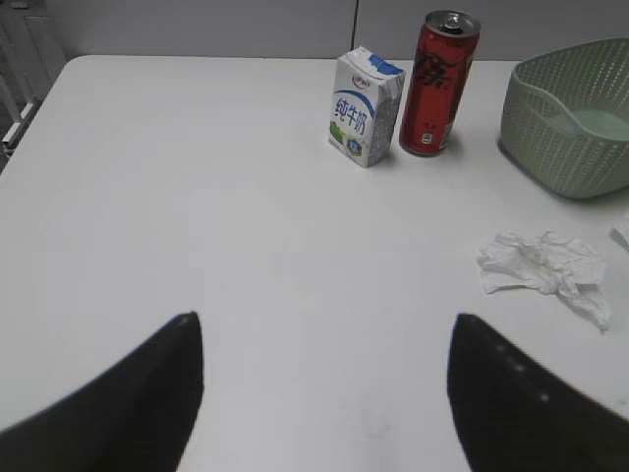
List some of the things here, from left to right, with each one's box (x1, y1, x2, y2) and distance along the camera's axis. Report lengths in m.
white milk carton: [329, 47, 405, 167]; 0.452 m
red soda can: [399, 11, 481, 155]; 0.432 m
white crumpled tissue: [477, 232, 610, 331]; 0.424 m
green plastic basket: [501, 38, 629, 199]; 0.447 m
white crumpled tissue: [613, 213, 629, 245]; 0.476 m

